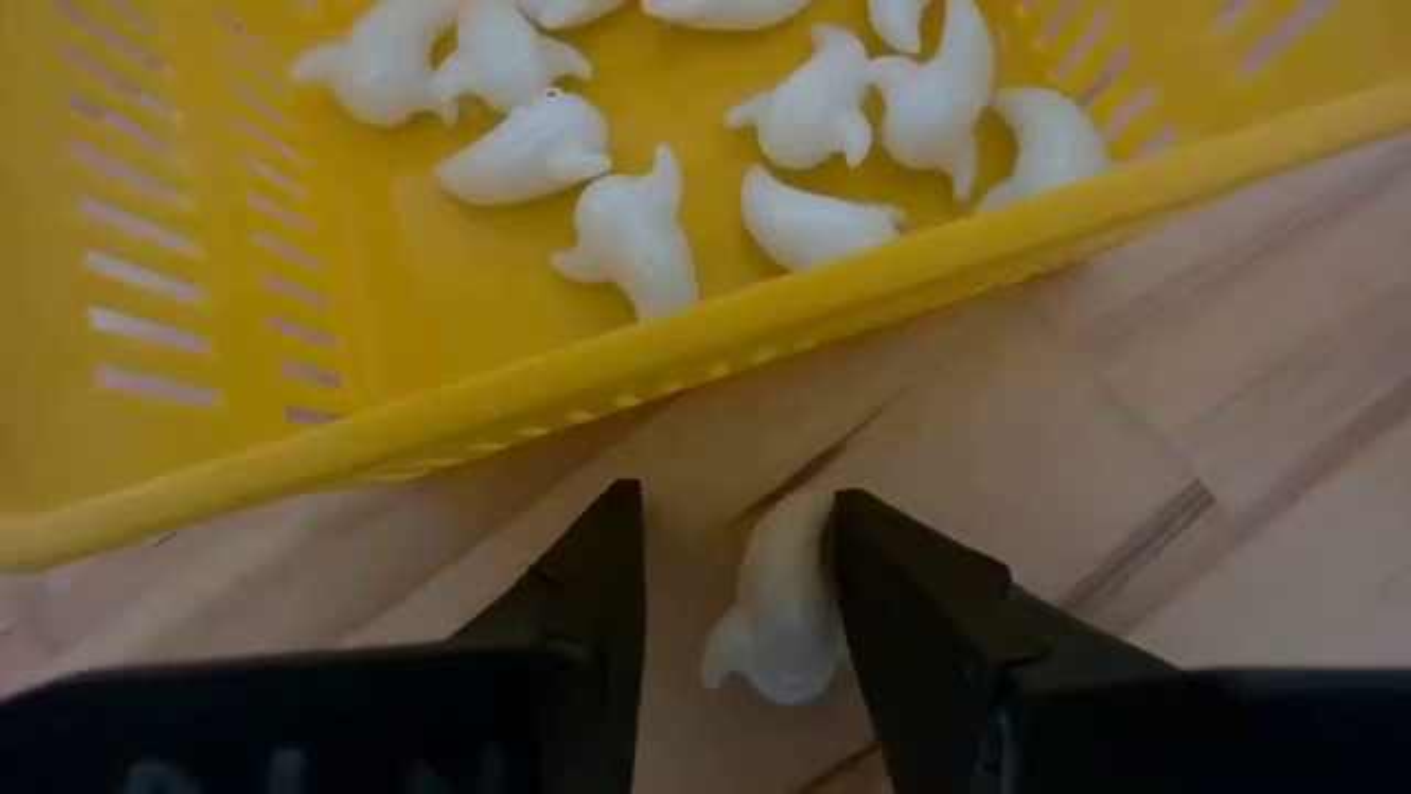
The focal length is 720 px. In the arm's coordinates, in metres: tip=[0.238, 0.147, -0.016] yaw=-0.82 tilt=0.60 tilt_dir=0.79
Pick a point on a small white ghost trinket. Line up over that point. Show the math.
Small white ghost trinket: pixel (772, 601)
Going straight down, the gripper lands at: (776, 528)
Offset right in the picture ≈ -0.002 m
Offset up in the picture ≈ -0.011 m
Picture right, in the arm's axes = (cos(yaw), sin(yaw)) = (cos(-0.82), sin(-0.82)) = (0.682, -0.731)
Picture up, in the arm's axes = (-sin(yaw), cos(yaw)) = (0.731, 0.682)
Move = offset right × picture right + offset up × picture up = -0.002 × (0.682, -0.731) + (-0.011) × (0.731, 0.682) = (-0.009, -0.006) m
Target = tip + move = (0.238, 0.147) + (-0.009, -0.006) = (0.229, 0.141) m
Distance to move = √((-0.009)² + (-0.006)²) = 0.011 m
Already lined up (within 0.02 m)? 0.011 < 0.02, so yes
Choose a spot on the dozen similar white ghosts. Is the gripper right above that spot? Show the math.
Dozen similar white ghosts: pixel (629, 228)
Going straight down, the gripper lands at: (776, 528)
Offset right in the picture ≈ -0.021 m
Offset up in the picture ≈ 0.042 m
Picture right, in the arm's axes = (cos(yaw), sin(yaw)) = (cos(-0.82), sin(-0.82)) = (0.682, -0.731)
Picture up, in the arm's axes = (-sin(yaw), cos(yaw)) = (0.731, 0.682)
Move = offset right × picture right + offset up × picture up = -0.021 × (0.682, -0.731) + 0.042 × (0.731, 0.682) = (0.016, 0.044) m
Target = tip + move = (0.238, 0.147) + (0.016, 0.044) = (0.254, 0.191) m
Distance to move = √(0.016² + 0.044²) = 0.047 m
Lined up (within 0.02 m)? 0.047 ≥ 0.02, so no
